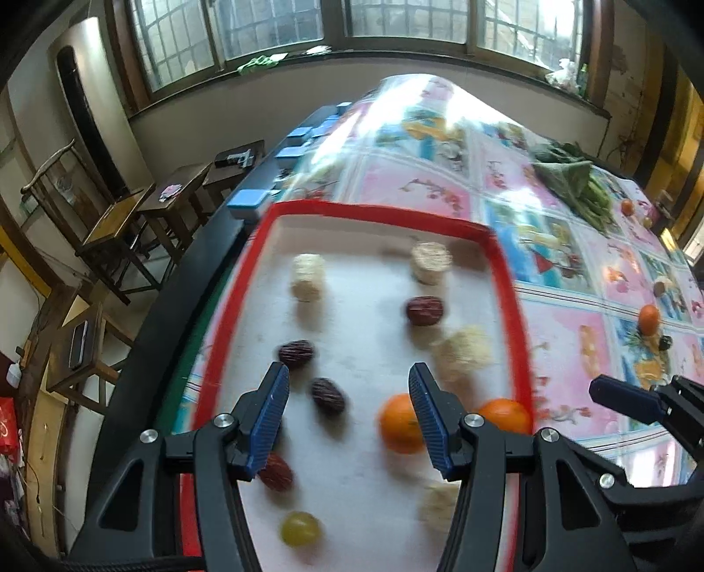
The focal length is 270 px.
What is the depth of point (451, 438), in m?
0.07
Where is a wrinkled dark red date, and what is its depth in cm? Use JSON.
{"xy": [423, 310], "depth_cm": 17.9}
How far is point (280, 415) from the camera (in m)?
0.10
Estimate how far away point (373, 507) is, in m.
0.12
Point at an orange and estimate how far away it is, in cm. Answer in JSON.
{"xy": [399, 430], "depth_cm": 12.7}
